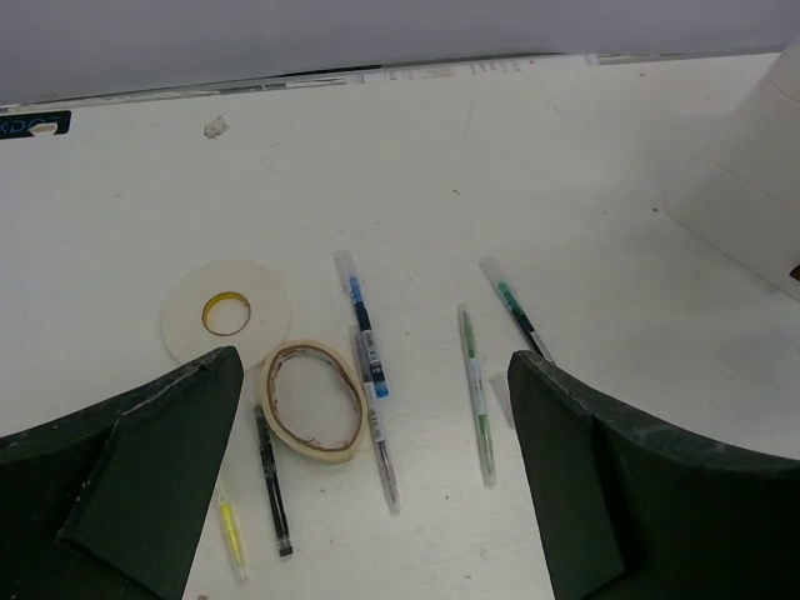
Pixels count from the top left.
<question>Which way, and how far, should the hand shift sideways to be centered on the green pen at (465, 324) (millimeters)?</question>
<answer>70 mm to the right.</answer>
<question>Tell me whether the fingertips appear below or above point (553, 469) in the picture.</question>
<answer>Above.</answer>
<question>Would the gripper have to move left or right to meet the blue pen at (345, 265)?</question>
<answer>Left.</answer>
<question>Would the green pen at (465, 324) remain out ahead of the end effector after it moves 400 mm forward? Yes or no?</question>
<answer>No.</answer>
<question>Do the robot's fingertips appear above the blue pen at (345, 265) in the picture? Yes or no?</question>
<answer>No.</answer>
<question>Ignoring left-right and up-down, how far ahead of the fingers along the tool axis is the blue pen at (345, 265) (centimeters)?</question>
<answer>23.3 cm.</answer>
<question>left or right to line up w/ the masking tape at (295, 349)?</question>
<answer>Left.</answer>
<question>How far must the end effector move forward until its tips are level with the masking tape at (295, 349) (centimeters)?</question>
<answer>14.7 cm.</answer>
